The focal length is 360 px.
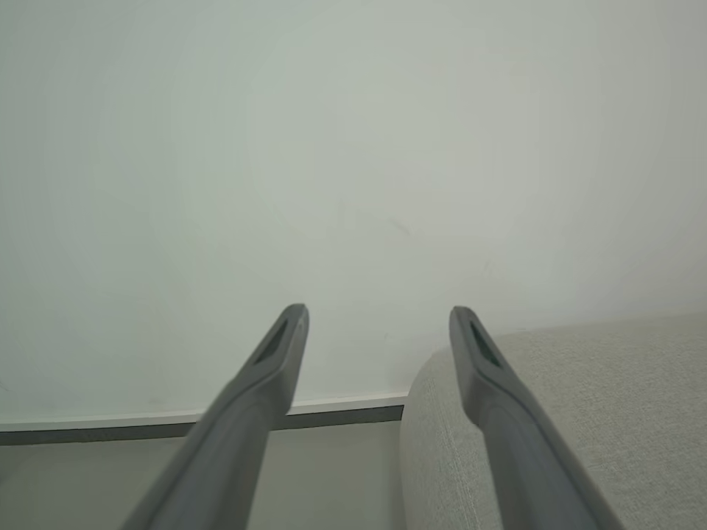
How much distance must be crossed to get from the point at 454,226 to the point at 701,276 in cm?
51.7

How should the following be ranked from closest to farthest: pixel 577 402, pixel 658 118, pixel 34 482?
pixel 577 402, pixel 658 118, pixel 34 482

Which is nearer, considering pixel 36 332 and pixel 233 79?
pixel 233 79

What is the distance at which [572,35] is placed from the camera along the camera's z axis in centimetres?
53.0

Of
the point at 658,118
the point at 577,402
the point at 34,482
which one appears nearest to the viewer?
the point at 577,402

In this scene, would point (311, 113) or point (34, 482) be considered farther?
point (34, 482)

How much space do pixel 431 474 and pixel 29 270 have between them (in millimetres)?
794

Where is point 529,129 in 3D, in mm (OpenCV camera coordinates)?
(285, -221, 578)

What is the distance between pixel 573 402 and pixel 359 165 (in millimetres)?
464

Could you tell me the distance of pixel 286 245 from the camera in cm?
66.2

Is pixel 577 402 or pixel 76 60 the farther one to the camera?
pixel 76 60

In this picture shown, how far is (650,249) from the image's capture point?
2.072ft

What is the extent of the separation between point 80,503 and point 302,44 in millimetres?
905

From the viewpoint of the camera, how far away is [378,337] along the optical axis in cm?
71.6

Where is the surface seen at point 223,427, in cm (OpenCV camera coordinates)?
(-2.6, 3.2, 7.0)

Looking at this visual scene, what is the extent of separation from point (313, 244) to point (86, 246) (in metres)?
0.406

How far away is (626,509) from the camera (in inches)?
8.09

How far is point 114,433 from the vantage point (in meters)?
0.810

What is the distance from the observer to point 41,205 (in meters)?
0.657

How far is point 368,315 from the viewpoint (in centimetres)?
70.1

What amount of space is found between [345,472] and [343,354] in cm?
22.7

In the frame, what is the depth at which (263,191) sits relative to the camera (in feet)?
2.078

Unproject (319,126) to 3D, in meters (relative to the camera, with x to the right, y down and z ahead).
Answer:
(-0.055, -0.219, 0.597)
